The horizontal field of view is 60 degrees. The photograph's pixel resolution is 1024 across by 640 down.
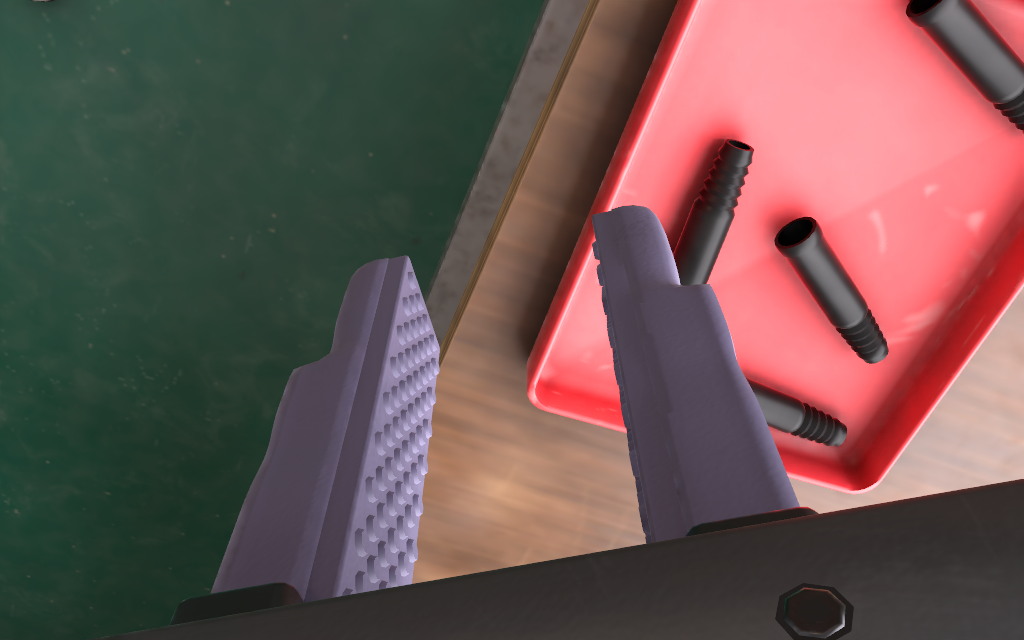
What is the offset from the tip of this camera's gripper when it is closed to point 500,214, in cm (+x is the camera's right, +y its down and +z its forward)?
(-0.4, -3.3, 17.8)

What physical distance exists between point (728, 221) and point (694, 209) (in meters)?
0.012

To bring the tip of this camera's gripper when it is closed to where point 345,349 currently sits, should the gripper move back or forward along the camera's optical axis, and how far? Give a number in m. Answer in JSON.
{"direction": "back", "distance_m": 0.027}

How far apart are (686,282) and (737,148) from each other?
0.050 m

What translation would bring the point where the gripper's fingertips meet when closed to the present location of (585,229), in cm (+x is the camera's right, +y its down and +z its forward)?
(2.6, -2.6, 15.9)

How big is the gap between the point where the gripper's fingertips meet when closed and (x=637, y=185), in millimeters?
168

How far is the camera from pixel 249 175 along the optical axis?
1124mm

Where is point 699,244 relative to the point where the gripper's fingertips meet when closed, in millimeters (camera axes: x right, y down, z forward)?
(64, -20, 153)

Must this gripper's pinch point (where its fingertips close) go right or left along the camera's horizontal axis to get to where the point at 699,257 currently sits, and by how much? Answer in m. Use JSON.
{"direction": "right", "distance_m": 0.065}

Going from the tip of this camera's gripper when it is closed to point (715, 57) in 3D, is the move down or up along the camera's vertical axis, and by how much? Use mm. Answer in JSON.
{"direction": "up", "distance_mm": 78}

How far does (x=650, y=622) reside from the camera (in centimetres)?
6.0

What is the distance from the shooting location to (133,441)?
53.13 inches

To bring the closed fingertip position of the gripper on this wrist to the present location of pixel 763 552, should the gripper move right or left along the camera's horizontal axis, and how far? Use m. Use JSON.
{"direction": "right", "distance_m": 0.018}

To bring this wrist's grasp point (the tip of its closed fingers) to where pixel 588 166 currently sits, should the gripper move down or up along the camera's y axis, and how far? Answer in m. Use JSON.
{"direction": "up", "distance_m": 0.047}

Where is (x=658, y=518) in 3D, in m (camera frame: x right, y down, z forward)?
(0.014, 0.019, 0.085)

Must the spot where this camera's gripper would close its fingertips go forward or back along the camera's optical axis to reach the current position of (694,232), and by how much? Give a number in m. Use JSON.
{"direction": "forward", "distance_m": 0.153}

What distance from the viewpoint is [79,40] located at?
1.037 meters

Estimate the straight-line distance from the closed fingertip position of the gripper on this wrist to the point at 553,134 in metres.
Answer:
0.163

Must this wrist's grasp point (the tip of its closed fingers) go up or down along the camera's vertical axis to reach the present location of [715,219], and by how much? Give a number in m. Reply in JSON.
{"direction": "up", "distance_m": 0.028}

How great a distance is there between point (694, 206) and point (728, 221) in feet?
0.041
